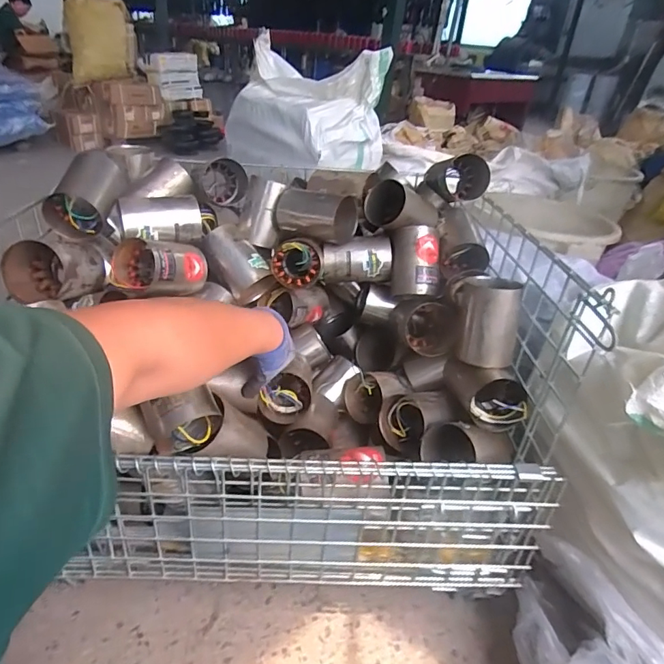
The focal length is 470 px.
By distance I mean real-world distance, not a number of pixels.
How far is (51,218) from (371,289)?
58.3 cm

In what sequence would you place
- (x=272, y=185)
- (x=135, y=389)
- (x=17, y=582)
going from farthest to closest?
(x=272, y=185), (x=135, y=389), (x=17, y=582)

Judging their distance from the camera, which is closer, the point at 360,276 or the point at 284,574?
the point at 284,574

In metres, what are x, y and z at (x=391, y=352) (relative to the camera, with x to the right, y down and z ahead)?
(0.119, 0.038, 0.966)

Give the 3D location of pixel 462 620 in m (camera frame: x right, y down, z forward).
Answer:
(0.230, 0.508, 0.884)

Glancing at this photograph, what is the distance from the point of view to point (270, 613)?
0.851 m

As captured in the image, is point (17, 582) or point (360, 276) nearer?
point (17, 582)

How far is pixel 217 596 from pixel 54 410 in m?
0.741

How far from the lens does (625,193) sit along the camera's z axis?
2.108m

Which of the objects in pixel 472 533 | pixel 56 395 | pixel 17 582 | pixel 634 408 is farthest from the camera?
pixel 472 533

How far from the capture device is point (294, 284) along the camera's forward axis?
0.866 m

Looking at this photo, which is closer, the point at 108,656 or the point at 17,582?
the point at 17,582

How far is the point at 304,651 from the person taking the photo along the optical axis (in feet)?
2.660

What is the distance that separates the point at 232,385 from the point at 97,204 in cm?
36.1

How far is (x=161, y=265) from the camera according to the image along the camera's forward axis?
72.4 centimetres

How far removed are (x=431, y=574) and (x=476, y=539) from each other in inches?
4.04

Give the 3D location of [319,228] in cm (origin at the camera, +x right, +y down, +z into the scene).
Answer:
(-2.5, -19.7, 87.9)

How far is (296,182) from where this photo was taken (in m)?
0.968

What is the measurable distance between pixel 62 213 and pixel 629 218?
2447 millimetres

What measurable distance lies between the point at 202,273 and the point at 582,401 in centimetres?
62.8

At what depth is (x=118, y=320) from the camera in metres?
0.365

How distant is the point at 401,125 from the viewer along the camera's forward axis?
1.768 metres

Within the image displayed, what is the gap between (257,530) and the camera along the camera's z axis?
0.708 metres
